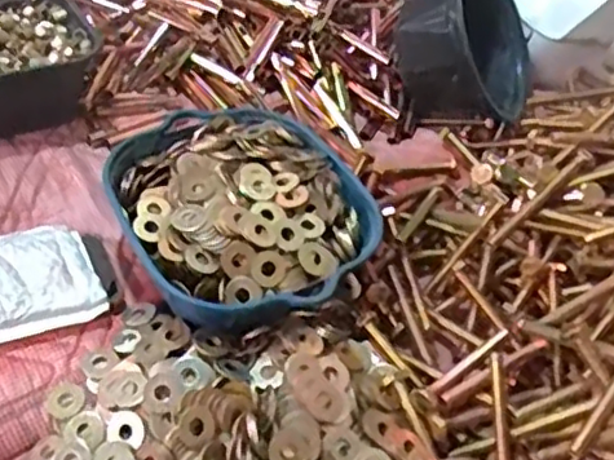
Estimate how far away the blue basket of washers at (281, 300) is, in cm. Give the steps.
Edges: (114, 215), (381, 215)
Actual size ≈ 20.6 cm
Size in pixels = 381 − 114 = 267 px
Focal length ≈ 770 px
Depth = focal length × actual size / size in pixels = 770 × 20.6 / 267 = 59.4 cm
